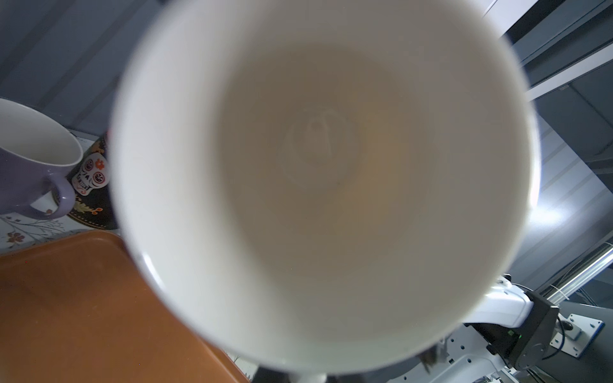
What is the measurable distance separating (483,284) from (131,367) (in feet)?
1.128

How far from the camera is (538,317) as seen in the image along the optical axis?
312mm

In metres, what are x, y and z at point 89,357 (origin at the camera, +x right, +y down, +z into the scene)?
(-0.222, 0.158, 0.219)

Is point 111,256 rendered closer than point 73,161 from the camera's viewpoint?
No

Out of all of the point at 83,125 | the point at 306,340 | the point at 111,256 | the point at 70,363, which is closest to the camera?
the point at 306,340

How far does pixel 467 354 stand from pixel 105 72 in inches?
30.65

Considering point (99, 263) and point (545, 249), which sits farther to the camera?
point (545, 249)

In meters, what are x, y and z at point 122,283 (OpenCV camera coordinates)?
(-0.250, 0.116, 0.291)

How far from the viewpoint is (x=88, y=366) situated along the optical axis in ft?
0.701

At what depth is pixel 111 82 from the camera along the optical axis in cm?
40.7

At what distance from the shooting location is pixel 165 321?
0.305 metres

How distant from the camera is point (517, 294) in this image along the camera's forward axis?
311 millimetres

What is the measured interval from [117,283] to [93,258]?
0.141 feet

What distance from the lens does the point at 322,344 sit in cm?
6.4

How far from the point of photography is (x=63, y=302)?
23.0 cm

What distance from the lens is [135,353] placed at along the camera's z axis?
0.252 meters

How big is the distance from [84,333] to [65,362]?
0.027 meters
